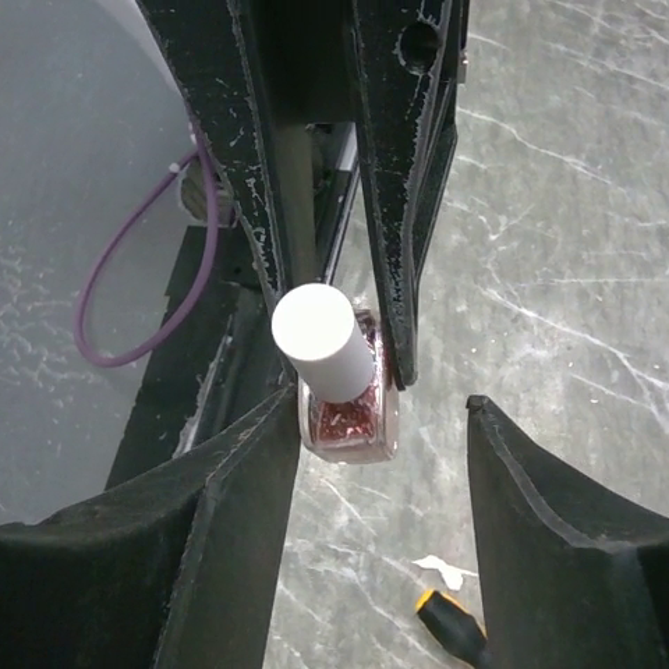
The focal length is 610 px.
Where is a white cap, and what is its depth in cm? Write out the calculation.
Position in the image: (321, 342)
Opposite edges: (291, 360), (358, 327)
Apparent size = sqrt((358 - 291)^2 + (360 - 327)^2) = 75 px
True size: about 1.4 cm
Depth = focal length * true size / apparent size = 610 * 1.4 / 75 = 11.4 cm
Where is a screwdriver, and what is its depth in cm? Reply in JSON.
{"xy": [452, 626], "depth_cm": 35.4}
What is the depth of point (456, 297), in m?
0.456
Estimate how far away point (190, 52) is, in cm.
11.6
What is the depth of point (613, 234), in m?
0.458
